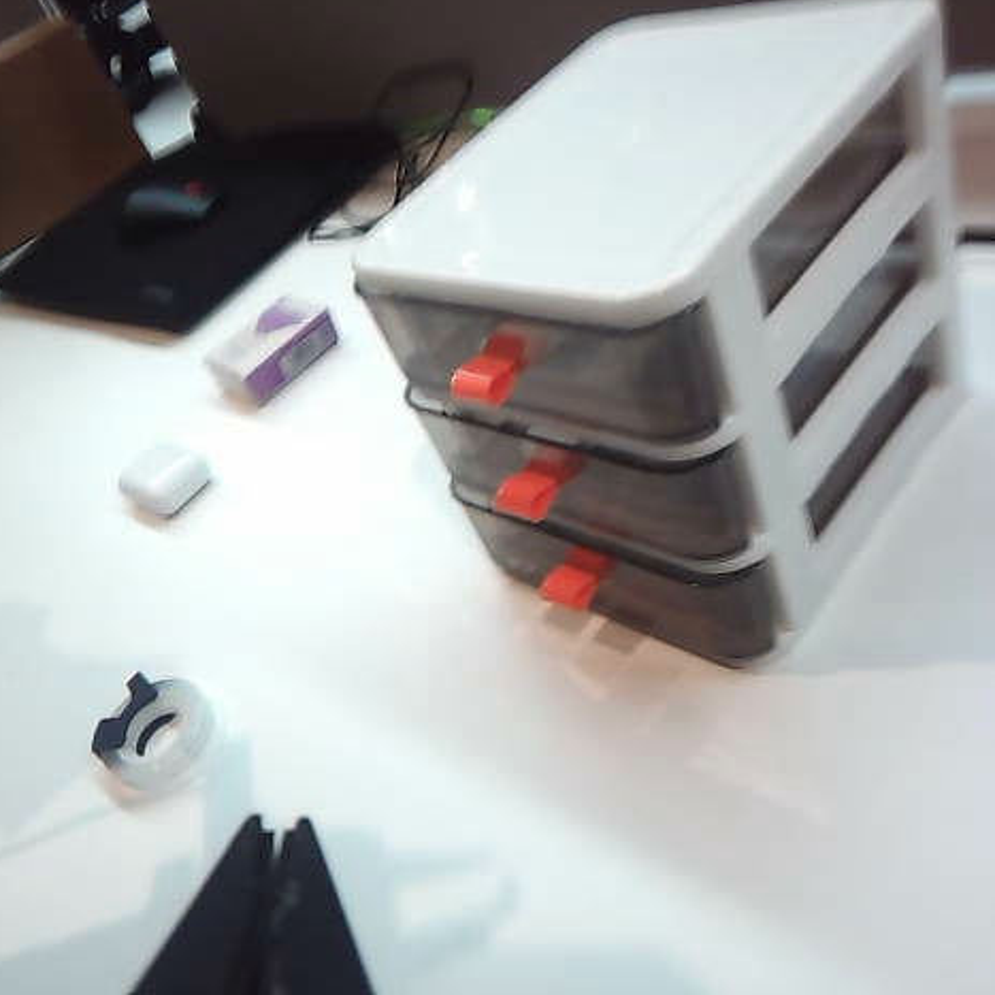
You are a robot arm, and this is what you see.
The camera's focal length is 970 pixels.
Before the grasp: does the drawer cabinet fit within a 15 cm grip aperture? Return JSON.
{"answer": false}
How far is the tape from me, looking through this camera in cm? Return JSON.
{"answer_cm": 42.6}
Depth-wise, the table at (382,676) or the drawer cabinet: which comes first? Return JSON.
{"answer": "drawer cabinet"}
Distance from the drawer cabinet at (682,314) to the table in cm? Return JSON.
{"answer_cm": 21.0}
